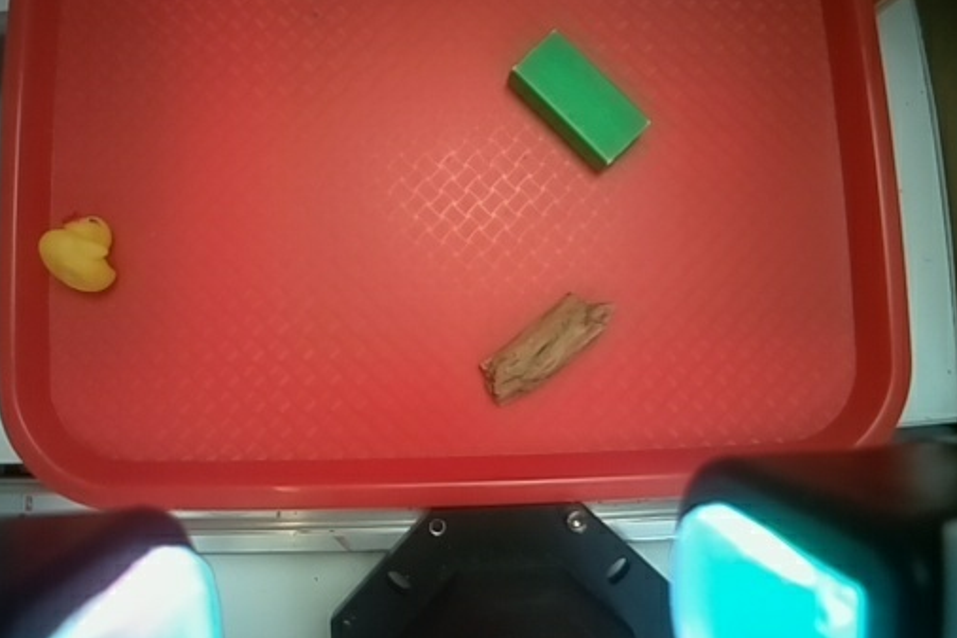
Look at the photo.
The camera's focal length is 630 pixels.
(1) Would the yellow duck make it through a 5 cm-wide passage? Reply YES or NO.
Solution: YES
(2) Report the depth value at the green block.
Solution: around 26.2 cm
